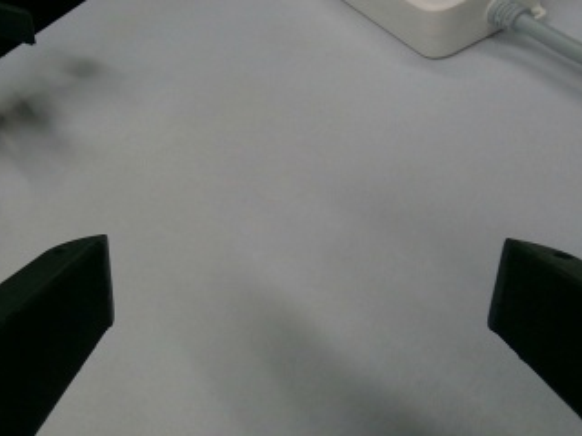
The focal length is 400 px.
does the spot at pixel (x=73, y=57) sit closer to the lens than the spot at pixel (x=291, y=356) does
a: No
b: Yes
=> a
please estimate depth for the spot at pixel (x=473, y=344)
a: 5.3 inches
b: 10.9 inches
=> a
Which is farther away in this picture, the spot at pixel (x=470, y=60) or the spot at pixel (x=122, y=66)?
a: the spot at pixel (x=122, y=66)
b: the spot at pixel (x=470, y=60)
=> a
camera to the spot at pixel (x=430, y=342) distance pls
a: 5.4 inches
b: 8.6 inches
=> a
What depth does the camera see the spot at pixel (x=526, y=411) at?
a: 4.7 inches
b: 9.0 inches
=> a
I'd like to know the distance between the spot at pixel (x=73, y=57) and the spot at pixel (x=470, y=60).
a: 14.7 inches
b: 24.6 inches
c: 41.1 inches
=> a
